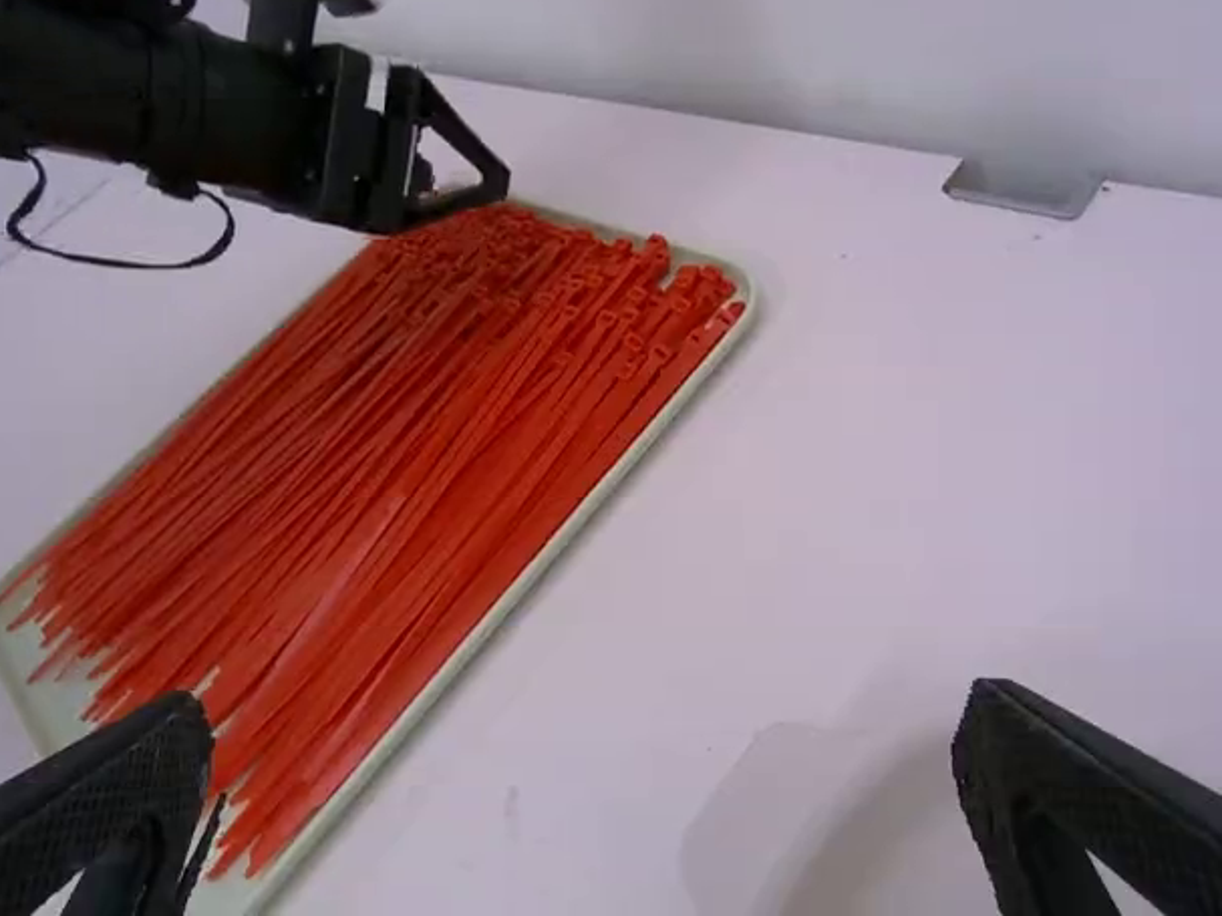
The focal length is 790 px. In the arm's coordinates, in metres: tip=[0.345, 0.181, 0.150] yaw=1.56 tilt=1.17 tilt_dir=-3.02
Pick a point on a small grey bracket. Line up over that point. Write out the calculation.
Small grey bracket: at (1045, 192)
Going straight down, the gripper lands: below the image
Error right in the image: about 0.180 m
Error up in the image: about 0.303 m
Image right, in the arm's axes = (cos(yaw), sin(yaw)) = (cos(1.56), sin(1.56)) = (0.011, 1.000)
Image up, in the arm's axes = (-sin(yaw), cos(yaw)) = (-1.000, 0.011)
Move = error right * image right + error up * image up = 0.180 * (0.011, 1.000) + 0.303 * (-1.000, 0.011) = (-0.301, 0.183) m
Target = tip + move = (0.345, 0.181) + (-0.301, 0.183) = (0.044, 0.364) m
Distance to move = sqrt((-0.301)^2 + 0.183^2) = 0.352 m
Lined up already (within 0.02 m)? 0.352 >= 0.02, so no
